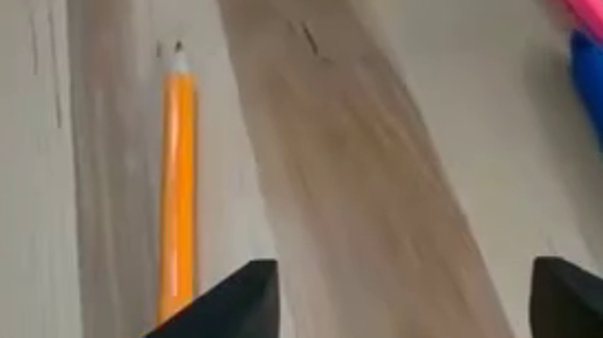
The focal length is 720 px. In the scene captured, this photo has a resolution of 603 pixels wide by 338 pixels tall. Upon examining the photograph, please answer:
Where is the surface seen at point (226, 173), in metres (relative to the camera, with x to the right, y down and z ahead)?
(-0.018, 0.001, 0.178)

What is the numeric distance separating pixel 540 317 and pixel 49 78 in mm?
152

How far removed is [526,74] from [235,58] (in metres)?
0.08

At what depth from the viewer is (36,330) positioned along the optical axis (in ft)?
0.52

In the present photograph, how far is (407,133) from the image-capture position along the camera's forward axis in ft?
0.59

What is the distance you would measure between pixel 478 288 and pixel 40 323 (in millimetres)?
95

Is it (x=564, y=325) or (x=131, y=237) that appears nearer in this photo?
(x=564, y=325)

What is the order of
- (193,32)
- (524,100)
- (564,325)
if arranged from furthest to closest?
(193,32) → (524,100) → (564,325)

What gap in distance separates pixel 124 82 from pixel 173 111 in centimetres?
2.2

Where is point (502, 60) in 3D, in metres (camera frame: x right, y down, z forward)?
(0.055, -0.029, 0.191)

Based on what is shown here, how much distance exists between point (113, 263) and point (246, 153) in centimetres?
4.1

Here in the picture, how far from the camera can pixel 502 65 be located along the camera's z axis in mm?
190

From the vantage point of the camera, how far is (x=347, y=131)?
0.597ft

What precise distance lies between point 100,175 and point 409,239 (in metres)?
0.08

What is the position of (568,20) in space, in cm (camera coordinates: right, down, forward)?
(7.5, -4.2, 19.7)

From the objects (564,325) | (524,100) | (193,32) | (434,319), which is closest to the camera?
(564,325)

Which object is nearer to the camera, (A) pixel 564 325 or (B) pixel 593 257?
(A) pixel 564 325

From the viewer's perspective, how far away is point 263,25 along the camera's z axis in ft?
0.68

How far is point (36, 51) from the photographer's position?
0.21 metres

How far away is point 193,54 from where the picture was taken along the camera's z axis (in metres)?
0.20

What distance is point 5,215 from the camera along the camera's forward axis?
177 mm

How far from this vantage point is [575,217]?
0.16 metres

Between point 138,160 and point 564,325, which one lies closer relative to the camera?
point 564,325
